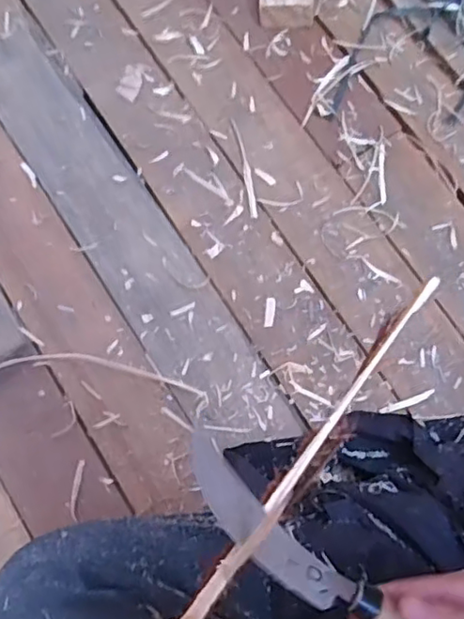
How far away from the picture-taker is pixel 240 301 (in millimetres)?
635

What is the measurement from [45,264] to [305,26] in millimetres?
394

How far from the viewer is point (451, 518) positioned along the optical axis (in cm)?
40.5

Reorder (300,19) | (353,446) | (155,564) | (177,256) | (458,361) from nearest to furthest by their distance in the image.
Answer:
1. (155,564)
2. (353,446)
3. (458,361)
4. (177,256)
5. (300,19)

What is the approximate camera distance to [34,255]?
2.209 ft

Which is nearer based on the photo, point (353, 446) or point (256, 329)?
point (353, 446)

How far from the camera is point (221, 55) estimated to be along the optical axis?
0.734 metres

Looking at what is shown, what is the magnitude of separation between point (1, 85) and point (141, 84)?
0.533 feet

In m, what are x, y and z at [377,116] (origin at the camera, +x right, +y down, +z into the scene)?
(0.156, -0.203, 0.693)

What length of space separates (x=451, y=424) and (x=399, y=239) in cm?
19.7

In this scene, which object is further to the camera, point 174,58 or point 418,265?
point 174,58

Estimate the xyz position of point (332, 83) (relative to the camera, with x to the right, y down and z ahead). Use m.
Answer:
(0.110, -0.243, 0.709)

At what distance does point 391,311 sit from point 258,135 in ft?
0.789

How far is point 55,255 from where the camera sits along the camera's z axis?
2.198ft

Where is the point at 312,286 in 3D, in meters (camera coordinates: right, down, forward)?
(0.082, -0.021, 0.633)

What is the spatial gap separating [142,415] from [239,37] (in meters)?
0.442

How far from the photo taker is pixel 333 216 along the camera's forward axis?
2.158 feet

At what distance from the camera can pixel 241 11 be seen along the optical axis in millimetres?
752

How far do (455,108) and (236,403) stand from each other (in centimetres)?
39.4

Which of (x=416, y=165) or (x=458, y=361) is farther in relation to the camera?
(x=416, y=165)

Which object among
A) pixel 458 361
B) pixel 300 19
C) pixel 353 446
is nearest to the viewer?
pixel 353 446

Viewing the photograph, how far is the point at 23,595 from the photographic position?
1.028 feet

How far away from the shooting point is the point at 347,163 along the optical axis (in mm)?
675
